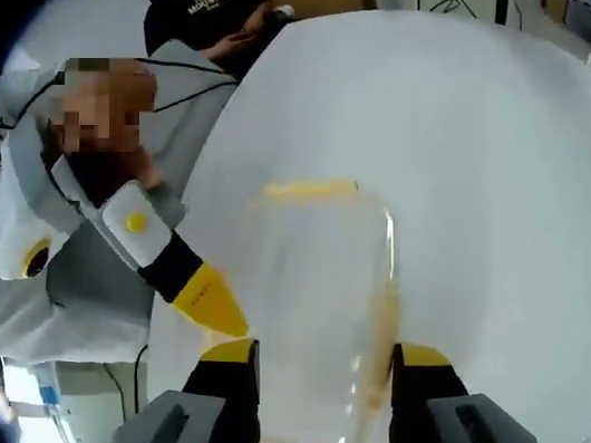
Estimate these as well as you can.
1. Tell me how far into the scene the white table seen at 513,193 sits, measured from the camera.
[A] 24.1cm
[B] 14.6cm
B
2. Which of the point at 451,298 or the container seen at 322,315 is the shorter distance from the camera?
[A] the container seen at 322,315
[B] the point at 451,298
B
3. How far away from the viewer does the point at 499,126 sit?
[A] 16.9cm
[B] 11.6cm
A
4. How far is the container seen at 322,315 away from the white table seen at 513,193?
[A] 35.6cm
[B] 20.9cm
B
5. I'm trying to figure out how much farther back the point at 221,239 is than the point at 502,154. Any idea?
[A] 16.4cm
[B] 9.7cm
B
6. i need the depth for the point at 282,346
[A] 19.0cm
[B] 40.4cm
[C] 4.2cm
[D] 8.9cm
A
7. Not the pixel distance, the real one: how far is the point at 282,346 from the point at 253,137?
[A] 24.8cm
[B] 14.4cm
A
